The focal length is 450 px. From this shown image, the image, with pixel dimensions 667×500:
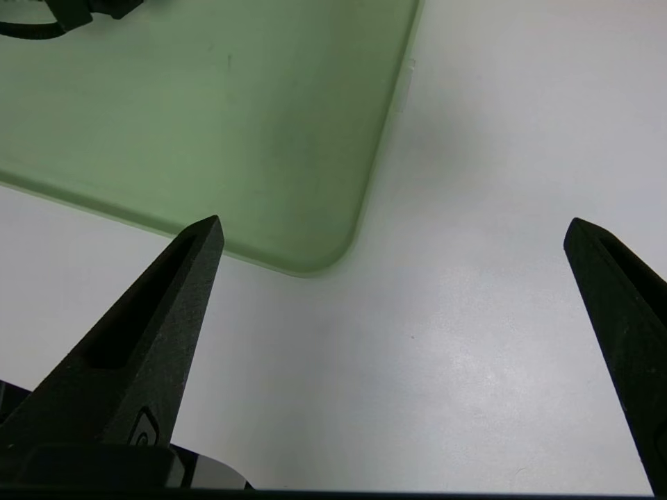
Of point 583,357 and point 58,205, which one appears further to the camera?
point 58,205

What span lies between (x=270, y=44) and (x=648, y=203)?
237mm

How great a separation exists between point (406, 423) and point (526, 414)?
0.073 m

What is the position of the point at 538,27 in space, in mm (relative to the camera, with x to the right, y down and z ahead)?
(115, -124, 246)

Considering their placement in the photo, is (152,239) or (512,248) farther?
(152,239)

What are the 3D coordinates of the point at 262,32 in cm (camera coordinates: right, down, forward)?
(-4.2, -13.1, 27.3)

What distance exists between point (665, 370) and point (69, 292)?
1.119ft

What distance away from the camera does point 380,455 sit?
0.285 meters

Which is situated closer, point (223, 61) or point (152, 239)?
point (223, 61)

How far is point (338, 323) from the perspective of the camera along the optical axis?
0.283 metres

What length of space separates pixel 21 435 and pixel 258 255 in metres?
0.225

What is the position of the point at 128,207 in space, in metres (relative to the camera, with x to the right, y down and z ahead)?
(-0.134, -0.028, 0.301)

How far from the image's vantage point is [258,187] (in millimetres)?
283

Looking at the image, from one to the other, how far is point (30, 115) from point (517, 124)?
312 millimetres

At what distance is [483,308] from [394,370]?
0.218ft

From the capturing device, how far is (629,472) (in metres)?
0.257

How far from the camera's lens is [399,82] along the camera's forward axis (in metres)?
0.261

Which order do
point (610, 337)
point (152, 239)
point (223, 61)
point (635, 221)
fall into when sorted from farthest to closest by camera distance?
point (152, 239)
point (223, 61)
point (635, 221)
point (610, 337)

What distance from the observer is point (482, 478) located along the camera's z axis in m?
0.274

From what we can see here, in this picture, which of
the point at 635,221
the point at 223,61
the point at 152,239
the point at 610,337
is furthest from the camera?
the point at 152,239

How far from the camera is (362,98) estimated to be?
0.873 feet

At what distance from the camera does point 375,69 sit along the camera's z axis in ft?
0.863

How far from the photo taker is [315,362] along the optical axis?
288mm
